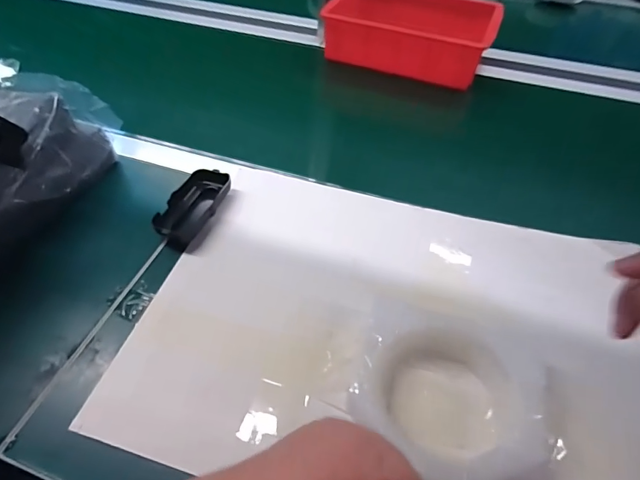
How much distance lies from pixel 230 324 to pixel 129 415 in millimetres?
112

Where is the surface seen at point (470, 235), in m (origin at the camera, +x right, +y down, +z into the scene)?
(0.178, -0.005, 0.480)

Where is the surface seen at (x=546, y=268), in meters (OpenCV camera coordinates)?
(0.237, 0.030, 0.428)

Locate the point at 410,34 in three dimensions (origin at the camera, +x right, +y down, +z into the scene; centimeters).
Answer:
(15.4, -35.2, 69.0)

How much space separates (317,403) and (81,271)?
0.364 metres

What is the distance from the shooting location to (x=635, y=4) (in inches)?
40.04

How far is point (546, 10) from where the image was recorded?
1.040m

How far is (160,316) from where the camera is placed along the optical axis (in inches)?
15.29

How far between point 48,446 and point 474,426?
339 millimetres

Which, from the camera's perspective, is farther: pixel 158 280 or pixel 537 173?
pixel 537 173

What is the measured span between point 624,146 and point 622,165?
3.1 cm

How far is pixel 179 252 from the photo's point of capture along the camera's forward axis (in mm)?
441

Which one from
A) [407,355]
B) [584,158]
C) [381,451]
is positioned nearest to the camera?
[381,451]

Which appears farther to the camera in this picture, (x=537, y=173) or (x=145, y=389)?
(x=537, y=173)

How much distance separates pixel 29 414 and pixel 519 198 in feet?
2.772

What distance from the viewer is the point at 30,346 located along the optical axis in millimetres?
467

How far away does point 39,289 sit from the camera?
46.6 cm

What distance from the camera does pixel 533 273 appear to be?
43.1cm

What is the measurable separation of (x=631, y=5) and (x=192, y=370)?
1.317 m

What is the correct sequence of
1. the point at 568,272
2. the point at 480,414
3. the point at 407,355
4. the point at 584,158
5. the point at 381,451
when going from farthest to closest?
1. the point at 584,158
2. the point at 568,272
3. the point at 407,355
4. the point at 480,414
5. the point at 381,451

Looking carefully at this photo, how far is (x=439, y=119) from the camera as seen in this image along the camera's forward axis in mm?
834

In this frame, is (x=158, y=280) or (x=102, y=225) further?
(x=102, y=225)

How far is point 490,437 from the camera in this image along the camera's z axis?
32.0 cm
